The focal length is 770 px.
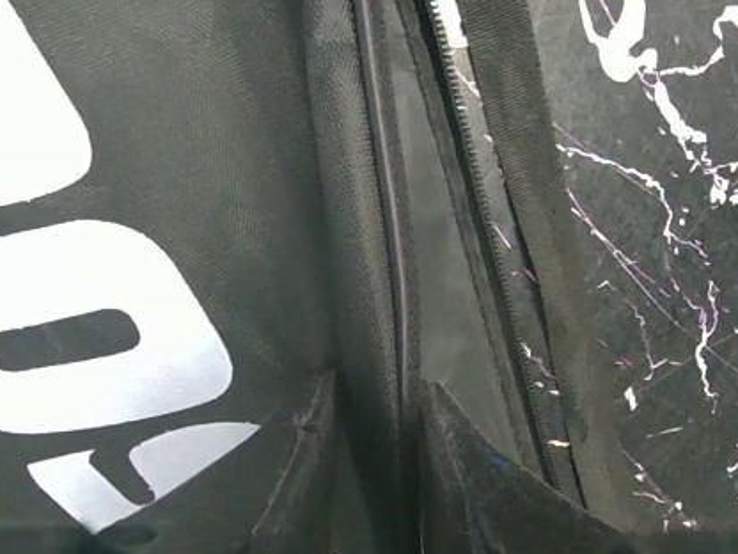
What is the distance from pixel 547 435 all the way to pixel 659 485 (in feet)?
0.201

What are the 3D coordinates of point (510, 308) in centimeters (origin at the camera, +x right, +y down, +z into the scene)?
(3.9, 0.9, 20.9)

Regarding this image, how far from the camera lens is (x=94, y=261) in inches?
6.49

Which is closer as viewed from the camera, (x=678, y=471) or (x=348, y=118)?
(x=348, y=118)

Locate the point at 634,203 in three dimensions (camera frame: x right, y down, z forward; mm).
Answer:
(77, -21, 221)

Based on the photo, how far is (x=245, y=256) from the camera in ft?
0.574

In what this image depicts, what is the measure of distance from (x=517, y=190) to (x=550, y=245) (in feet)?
0.068

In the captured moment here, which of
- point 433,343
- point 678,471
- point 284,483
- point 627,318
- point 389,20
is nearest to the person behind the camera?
point 284,483

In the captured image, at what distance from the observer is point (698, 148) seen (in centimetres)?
22.4

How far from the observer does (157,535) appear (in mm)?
74

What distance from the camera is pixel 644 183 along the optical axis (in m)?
0.220

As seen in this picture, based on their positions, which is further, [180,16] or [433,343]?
[433,343]

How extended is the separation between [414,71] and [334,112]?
25 mm

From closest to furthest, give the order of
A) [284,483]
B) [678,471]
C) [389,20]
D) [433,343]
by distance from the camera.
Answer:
[284,483] < [389,20] < [433,343] < [678,471]

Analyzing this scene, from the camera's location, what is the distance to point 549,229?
0.686 feet

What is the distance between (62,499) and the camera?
178 mm

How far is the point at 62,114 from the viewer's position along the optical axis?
15.5cm

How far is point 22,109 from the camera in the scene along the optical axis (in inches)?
6.01

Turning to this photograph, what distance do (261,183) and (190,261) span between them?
0.023m

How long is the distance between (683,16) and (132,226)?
15.5 centimetres

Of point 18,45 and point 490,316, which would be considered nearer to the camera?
point 18,45

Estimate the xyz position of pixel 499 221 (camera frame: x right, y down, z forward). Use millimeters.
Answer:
(34, -14, 200)

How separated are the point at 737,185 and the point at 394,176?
0.126 meters
